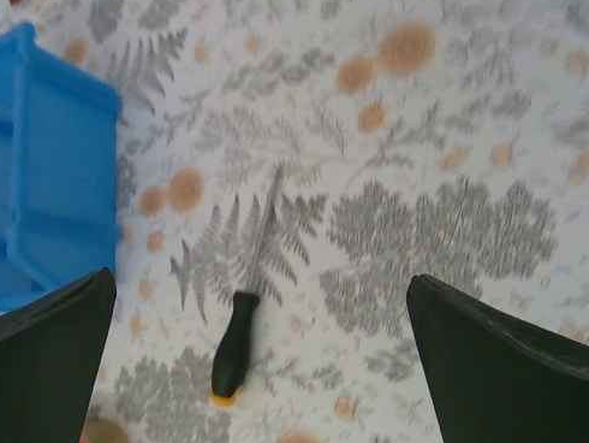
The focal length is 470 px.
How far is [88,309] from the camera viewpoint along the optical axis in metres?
0.125

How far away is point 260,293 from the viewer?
1.214 feet

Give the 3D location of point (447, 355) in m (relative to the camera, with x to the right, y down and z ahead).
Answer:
(0.038, 0.033, 0.119)

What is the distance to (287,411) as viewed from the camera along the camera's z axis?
34.4 cm

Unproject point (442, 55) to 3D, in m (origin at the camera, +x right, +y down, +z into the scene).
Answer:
(0.103, -0.115, 0.334)

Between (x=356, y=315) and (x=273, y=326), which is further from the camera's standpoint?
(x=273, y=326)

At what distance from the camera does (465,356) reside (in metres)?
0.108

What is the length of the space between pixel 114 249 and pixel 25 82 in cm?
16.6

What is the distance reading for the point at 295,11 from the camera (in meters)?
0.396

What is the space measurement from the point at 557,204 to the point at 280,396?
0.738 ft

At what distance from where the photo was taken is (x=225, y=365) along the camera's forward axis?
34.4 centimetres

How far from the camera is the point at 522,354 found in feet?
0.280

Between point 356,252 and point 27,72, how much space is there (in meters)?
0.307

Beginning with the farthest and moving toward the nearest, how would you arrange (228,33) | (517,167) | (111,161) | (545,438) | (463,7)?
1. (111,161)
2. (228,33)
3. (463,7)
4. (517,167)
5. (545,438)

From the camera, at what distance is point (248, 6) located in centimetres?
42.0

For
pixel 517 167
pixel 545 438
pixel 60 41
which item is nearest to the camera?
pixel 545 438

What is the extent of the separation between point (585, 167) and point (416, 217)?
101 mm

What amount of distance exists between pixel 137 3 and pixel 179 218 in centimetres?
24.9

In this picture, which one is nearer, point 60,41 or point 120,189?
point 120,189

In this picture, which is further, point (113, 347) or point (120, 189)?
point (120, 189)

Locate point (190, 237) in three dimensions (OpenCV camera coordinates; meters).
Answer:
(-0.091, 0.014, 0.409)

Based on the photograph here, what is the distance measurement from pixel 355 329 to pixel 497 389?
0.241m

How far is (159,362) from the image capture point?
15.90 inches
